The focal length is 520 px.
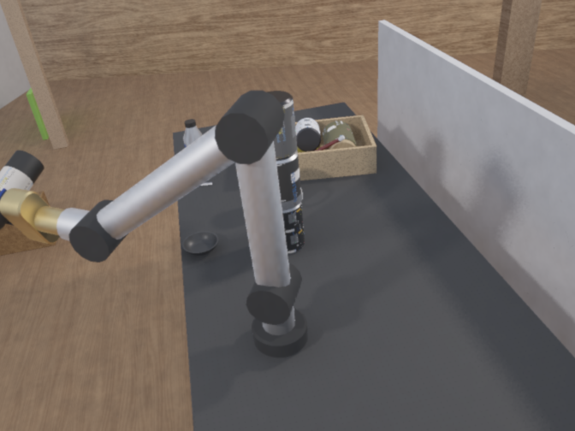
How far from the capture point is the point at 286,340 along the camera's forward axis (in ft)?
2.744

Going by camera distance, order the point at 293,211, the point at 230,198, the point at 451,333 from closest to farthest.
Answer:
the point at 451,333 < the point at 293,211 < the point at 230,198

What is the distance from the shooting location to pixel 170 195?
727 millimetres

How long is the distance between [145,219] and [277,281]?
22.1 cm

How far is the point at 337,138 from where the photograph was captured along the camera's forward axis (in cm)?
131.9

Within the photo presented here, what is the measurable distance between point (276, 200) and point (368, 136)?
27.18 inches

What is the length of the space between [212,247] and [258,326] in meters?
0.273

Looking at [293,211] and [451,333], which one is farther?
[293,211]

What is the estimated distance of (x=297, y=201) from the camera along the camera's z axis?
3.346 ft

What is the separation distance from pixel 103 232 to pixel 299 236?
420 millimetres

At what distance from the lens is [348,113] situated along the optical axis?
166.8cm

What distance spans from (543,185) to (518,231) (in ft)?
0.472

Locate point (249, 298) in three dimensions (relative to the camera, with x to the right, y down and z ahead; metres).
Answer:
(-0.059, 0.128, 0.799)

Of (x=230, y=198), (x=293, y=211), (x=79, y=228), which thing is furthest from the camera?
(x=230, y=198)

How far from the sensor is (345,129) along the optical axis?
138.0cm

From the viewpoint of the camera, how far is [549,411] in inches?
29.16

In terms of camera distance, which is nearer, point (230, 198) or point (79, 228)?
point (79, 228)

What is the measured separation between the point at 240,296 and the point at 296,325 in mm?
164

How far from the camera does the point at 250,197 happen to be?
0.705 meters

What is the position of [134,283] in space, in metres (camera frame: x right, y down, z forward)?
(-0.615, 0.274, 2.046)

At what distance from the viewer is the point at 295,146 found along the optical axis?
969 mm

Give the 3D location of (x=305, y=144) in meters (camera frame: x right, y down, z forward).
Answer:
(0.047, -0.182, 1.345)
